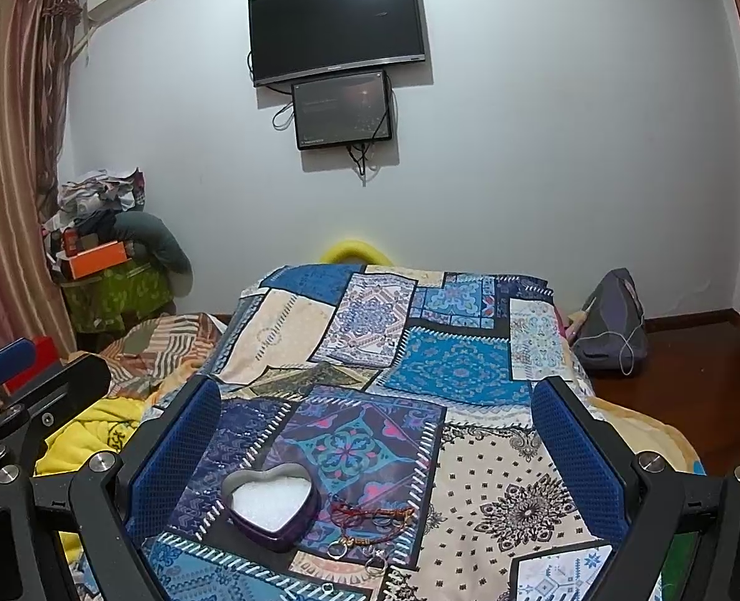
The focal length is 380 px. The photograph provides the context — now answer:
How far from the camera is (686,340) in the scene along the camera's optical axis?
1454 mm

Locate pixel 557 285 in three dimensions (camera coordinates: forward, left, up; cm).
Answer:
(160.4, -84.8, 5.8)

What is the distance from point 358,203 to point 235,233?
24.16 inches

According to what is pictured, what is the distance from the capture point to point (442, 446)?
42.8 cm

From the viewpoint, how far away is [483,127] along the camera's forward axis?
1.405 meters

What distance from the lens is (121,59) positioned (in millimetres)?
1479

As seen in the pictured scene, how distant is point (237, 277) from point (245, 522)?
164.1cm

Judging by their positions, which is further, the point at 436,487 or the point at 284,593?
the point at 436,487

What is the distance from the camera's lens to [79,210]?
1445 millimetres

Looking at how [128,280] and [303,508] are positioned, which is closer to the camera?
[303,508]

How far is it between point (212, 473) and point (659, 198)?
1.912 m

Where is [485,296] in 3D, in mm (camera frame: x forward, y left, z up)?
(887, -273, 7)

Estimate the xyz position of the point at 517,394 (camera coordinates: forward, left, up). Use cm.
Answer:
(61.3, -25.2, -16.4)

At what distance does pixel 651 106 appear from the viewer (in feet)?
3.965

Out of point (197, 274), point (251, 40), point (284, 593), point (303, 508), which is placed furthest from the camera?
point (197, 274)

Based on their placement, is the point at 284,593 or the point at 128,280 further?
the point at 128,280

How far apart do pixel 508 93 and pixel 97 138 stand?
217.0cm

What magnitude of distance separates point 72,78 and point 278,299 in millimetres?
2212

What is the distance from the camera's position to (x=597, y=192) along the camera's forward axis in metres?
1.413

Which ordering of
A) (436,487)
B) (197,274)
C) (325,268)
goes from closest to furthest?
(436,487), (325,268), (197,274)

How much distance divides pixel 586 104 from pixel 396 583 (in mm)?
1715

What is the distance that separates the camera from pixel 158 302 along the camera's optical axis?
175.6 centimetres

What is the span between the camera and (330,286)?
96.7cm
